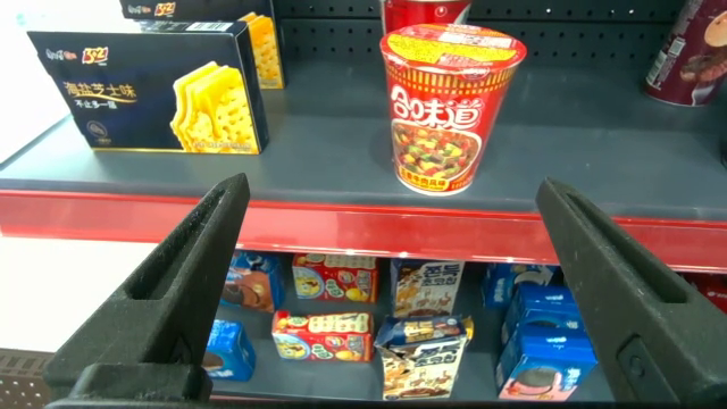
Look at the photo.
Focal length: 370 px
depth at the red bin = no red bin visible
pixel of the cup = (452,107)
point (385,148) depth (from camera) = 13.3 inches
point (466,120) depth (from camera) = 9.5 inches
